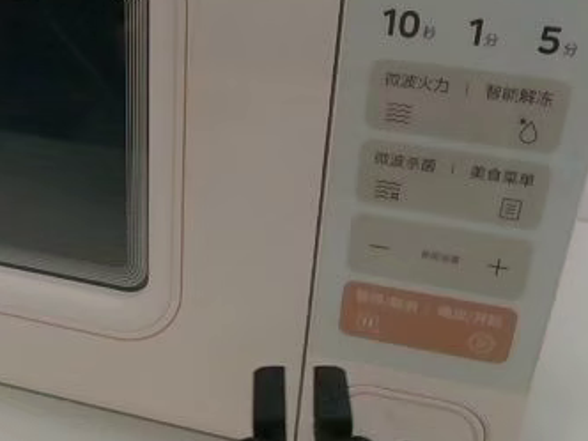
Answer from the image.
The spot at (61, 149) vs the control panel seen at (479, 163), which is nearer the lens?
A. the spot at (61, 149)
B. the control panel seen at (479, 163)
B

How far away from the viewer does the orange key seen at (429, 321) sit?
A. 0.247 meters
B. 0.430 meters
A

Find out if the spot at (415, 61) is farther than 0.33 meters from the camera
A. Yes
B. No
B

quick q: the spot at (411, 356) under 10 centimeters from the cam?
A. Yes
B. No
B

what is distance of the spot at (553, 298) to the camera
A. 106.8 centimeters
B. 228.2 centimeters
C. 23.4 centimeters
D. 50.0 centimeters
C

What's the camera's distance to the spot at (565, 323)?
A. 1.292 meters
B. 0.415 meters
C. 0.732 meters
B

